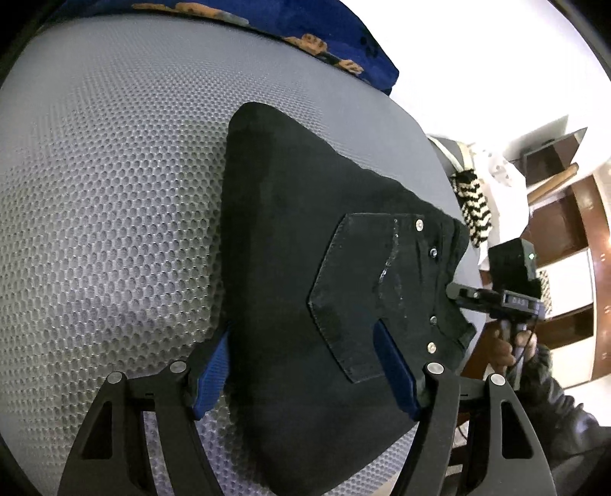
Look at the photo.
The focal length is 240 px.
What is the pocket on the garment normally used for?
Holding small personal items.

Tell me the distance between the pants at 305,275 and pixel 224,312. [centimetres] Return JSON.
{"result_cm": 5.2}

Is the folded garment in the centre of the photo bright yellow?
No, it is not.

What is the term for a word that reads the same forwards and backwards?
Such a word is called a palindrome.

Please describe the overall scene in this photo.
A folded black garment with a pocket and metal buttons lies on a grey, dimpled surface, with dark gripper jaws with blue pads in front of it. A blue patterned fabric item is at the top edge. On the right, a person's hand holds a black device in front of brown and white furnishings.

